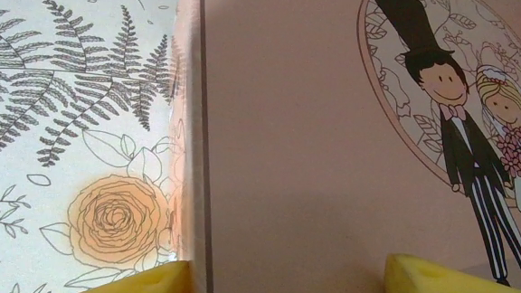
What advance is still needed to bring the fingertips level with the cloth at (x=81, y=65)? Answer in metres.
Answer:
0.105m forward.
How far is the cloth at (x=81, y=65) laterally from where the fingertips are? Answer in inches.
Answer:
4.1in to the left, approximately.
